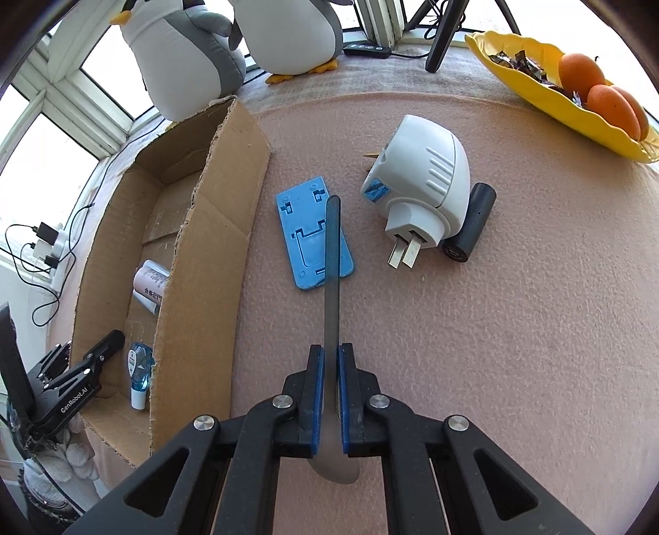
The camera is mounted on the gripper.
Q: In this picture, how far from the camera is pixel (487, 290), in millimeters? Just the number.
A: 124
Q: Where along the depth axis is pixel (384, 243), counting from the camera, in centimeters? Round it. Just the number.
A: 15
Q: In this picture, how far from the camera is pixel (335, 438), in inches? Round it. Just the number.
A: 5
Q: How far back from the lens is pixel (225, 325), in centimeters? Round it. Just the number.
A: 14
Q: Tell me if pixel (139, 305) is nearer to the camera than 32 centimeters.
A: yes
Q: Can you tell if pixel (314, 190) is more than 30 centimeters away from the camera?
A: no
